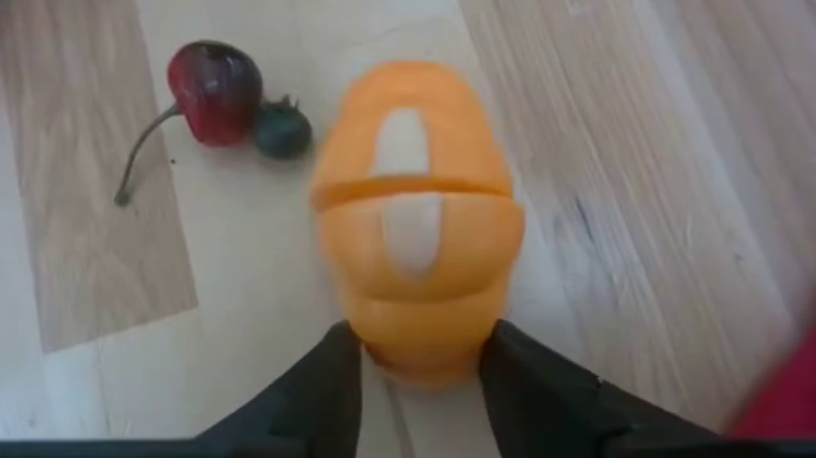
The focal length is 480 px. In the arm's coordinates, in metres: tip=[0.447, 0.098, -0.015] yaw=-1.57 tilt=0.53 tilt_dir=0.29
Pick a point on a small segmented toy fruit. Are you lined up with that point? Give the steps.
Small segmented toy fruit: pixel (417, 226)
Spot straight below the gripper: (423, 338)
Offset right in the image ≈ 0.001 m
Offset up in the image ≈ 0.019 m
Image right, in the arm's axes = (cos(yaw), sin(yaw)) = (cos(-1.57), sin(-1.57)) = (0.001, -1.000)
Image up, in the arm's axes = (-sin(yaw), cos(yaw)) = (1.000, 0.001)
Move = offset right · image right + offset up · image up = 0.001 · (0.001, -1.000) + 0.019 · (1.000, 0.001) = (0.019, -0.001) m
Goal = tip + move = (0.447, 0.098) + (0.019, -0.001) = (0.466, 0.097) m
Length of the move = √(0.019² + (-0.001)²) = 0.019 m
Lined up (within 0.02 m)? 0.019 < 0.02, so yes
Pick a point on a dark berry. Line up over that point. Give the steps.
Dark berry: pixel (282, 131)
Spot straight below the gripper: (423, 338)
Offset right in the image ≈ -0.031 m
Offset up in the image ≈ 0.046 m
Image right, in the arm's axes = (cos(yaw), sin(yaw)) = (cos(-1.57), sin(-1.57)) = (0.001, -1.000)
Image up, in the arm's axes = (-sin(yaw), cos(yaw)) = (1.000, 0.001)
Move = offset right · image right + offset up · image up = -0.031 · (0.001, -1.000) + 0.046 · (1.000, 0.001) = (0.046, 0.031) m
Goal = tip + move = (0.447, 0.098) + (0.046, 0.031) = (0.493, 0.129) m
Length of the move = √(0.046² + 0.031²) = 0.055 m
Already lined up (within 0.02 m)? 0.055 ≥ 0.02, so no
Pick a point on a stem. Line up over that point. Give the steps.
Stem: pixel (154, 128)
Spot straight below the gripper: (423, 338)
Offset right in the image ≈ -0.067 m
Offset up in the image ≈ 0.052 m
Image right, in the arm's axes = (cos(yaw), sin(yaw)) = (cos(-1.57), sin(-1.57)) = (0.001, -1.000)
Image up, in the arm's axes = (-sin(yaw), cos(yaw)) = (1.000, 0.001)
Move = offset right · image right + offset up · image up = -0.067 · (0.001, -1.000) + 0.052 · (1.000, 0.001) = (0.052, 0.067) m
Goal = tip + move = (0.447, 0.098) + (0.052, 0.067) = (0.499, 0.165) m
Length of the move = √(0.052² + 0.067²) = 0.085 m
Already lined up (within 0.02 m)? 0.085 ≥ 0.02, so no
